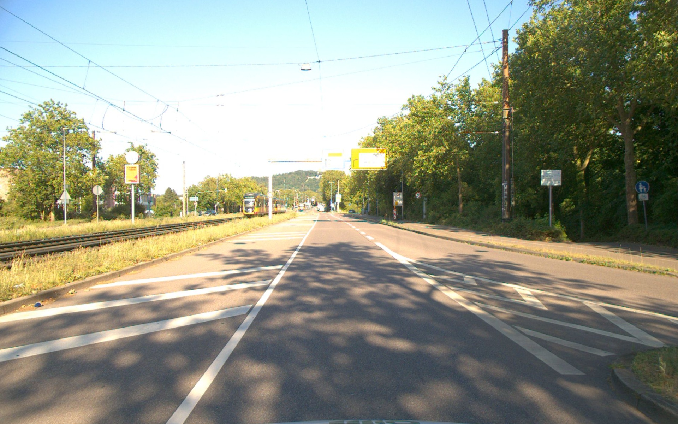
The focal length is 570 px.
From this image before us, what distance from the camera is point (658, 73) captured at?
19974mm

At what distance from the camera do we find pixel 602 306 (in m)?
9.65

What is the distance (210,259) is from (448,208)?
34.4m

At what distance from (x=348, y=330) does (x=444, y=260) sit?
10.9m

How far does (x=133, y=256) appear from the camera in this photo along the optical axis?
46.7 ft

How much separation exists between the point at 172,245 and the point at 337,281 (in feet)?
26.5

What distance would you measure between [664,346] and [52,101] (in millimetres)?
71803

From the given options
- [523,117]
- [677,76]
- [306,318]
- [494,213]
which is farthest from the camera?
[523,117]

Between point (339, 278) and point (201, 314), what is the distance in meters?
4.86

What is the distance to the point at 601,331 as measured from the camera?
740cm

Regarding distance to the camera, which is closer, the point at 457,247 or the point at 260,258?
the point at 260,258

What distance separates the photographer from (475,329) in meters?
7.36

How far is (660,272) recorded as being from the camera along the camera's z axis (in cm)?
1547

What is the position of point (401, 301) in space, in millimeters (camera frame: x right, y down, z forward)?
(968, 1494, 9667)

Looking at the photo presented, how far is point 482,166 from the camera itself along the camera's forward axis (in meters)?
52.4

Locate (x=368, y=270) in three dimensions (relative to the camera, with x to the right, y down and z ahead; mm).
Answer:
(591, 1496, 14355)

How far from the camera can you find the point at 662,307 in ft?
31.8

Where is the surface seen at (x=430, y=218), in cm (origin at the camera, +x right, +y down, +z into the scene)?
(769, 82, 5121)

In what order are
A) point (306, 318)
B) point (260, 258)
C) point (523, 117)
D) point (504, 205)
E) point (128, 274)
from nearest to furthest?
point (306, 318), point (128, 274), point (260, 258), point (504, 205), point (523, 117)

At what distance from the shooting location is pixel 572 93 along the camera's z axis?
32.0m

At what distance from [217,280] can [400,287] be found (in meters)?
3.93

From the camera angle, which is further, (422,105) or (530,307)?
(422,105)

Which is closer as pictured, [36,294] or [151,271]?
[36,294]
